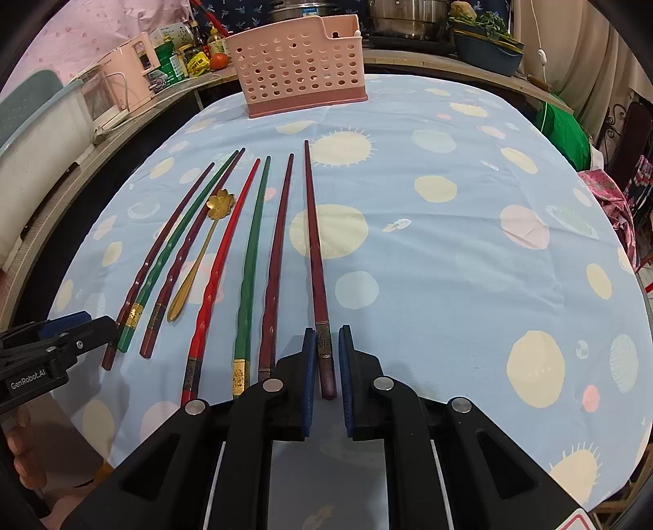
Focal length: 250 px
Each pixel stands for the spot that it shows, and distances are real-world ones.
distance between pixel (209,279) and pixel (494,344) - 18.0 cm
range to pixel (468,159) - 19.6 cm
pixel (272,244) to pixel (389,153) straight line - 13.9 cm
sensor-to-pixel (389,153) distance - 21.1 cm
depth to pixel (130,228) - 21.5 cm
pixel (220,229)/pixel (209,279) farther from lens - pixel (220,229)
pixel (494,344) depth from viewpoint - 11.1 cm
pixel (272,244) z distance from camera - 16.8 cm
